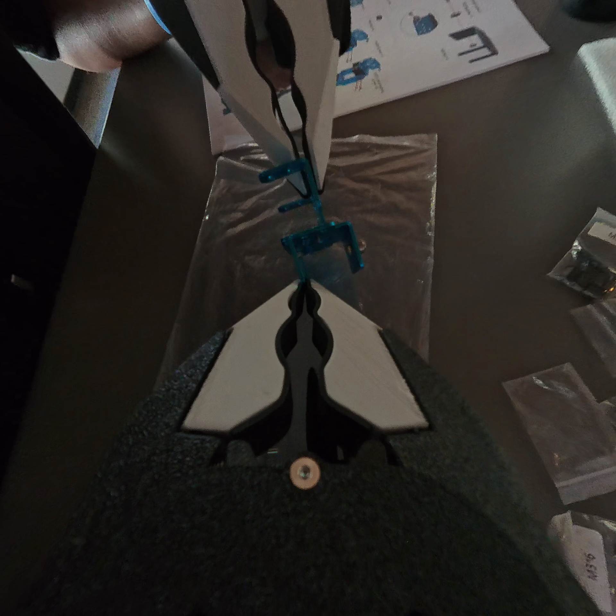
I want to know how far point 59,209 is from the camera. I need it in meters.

About 0.223 m.

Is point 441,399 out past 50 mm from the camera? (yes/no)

Yes.

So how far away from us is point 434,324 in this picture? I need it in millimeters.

About 163 mm.

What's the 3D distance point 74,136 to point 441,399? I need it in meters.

About 0.364 m.

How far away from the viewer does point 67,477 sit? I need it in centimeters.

About 17.0 cm.

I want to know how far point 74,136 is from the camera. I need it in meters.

About 0.246 m.

